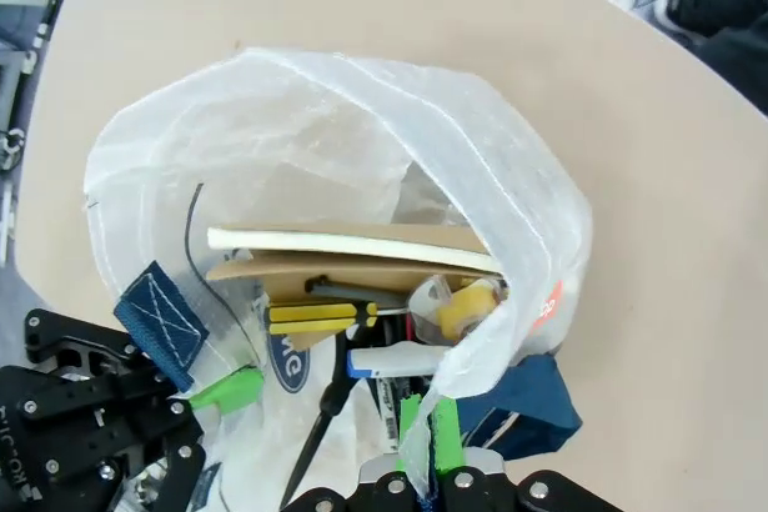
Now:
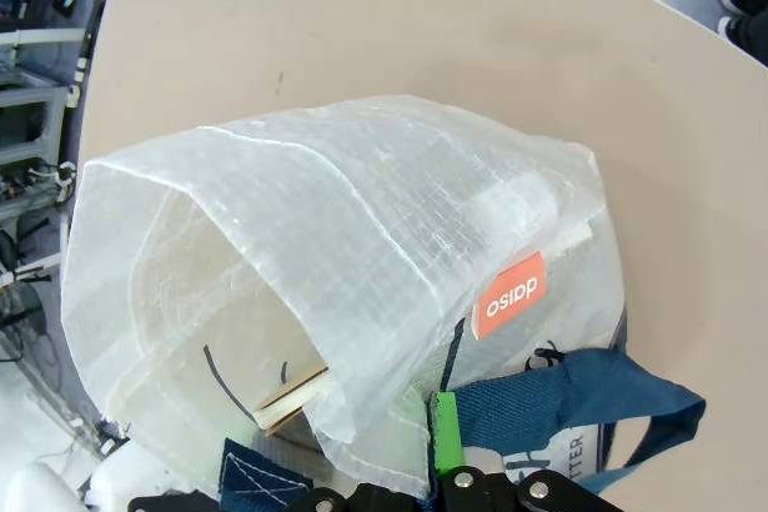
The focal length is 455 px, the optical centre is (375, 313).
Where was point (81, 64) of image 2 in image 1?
[42, 30]
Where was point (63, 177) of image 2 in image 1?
[11, 144]
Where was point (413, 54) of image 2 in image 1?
[371, 33]
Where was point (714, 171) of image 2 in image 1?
[651, 164]
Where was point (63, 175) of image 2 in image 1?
[11, 142]
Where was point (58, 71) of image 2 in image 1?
[18, 36]
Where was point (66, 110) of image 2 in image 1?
[22, 76]
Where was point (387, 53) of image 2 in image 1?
[346, 30]
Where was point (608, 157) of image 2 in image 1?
[548, 144]
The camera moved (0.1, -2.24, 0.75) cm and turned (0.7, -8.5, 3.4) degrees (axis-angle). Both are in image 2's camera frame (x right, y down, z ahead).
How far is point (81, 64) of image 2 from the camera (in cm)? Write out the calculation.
Same point in image 1: (42, 30)
Lens distortion: too large to triangulate
Depth by eye: about 201.1 cm
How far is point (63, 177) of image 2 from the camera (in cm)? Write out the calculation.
Same point in image 1: (11, 144)
Lens distortion: too large to triangulate
Depth by eye: about 214.6 cm
